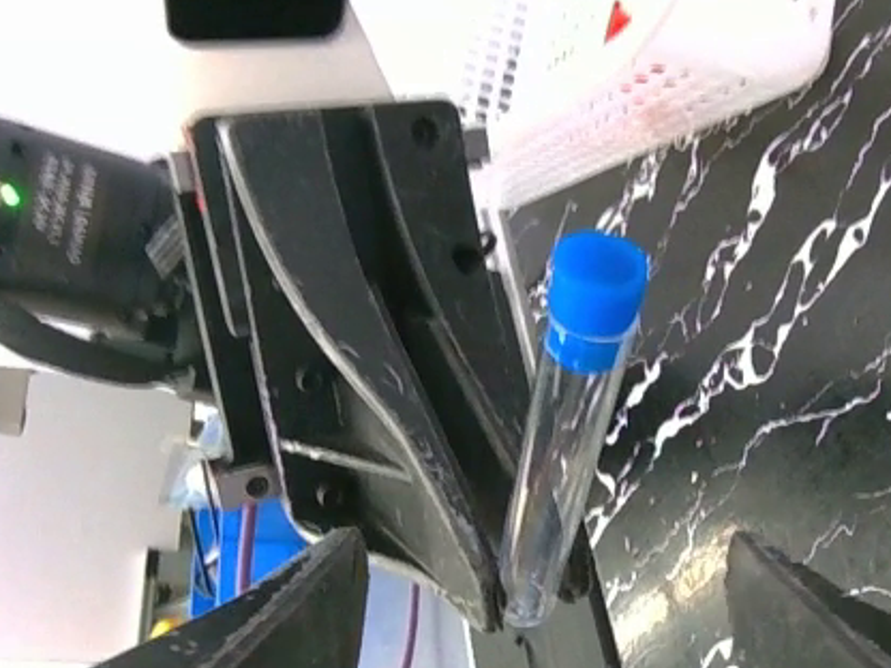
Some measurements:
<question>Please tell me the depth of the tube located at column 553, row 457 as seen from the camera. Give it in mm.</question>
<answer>It's about 129 mm away.</answer>
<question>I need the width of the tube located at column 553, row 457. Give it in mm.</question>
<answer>Approximately 12 mm.</answer>
